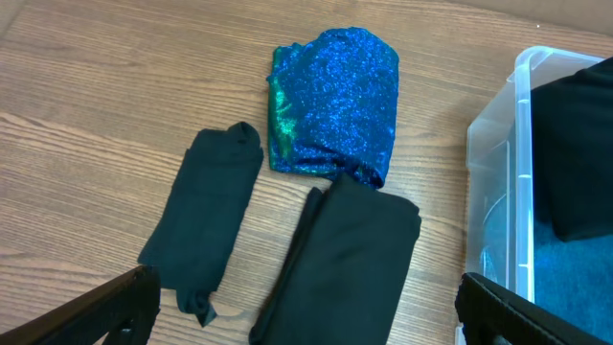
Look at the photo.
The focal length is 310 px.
Query: What's the approach distance from the fingertips to the container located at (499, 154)?
Result: 24.5 cm
Query: In the direction the gripper is pointing, how far off is the smaller black cloth located at (573, 100)?
Result: 24.8 cm
Query: From the jaws, how far left or right is the sparkly blue cloth located at (332, 80)?
Result: right 3.1 cm
Query: How far does the hand need to go straight ahead to be even with the sparkly blue cloth located at (332, 80)?
Result: 31.6 cm
Query: Determine if the container is positioned left of the end effector. True or false?
Result: false
Query: As viewed from the wrist camera, by how much is the sparkly blue cloth located at (332, 80) above or below the gripper's line?
Result: up 0.8 cm
Query: Should the end effector go left or right so it's aligned with the smaller black cloth located at (573, 100)?
Result: right
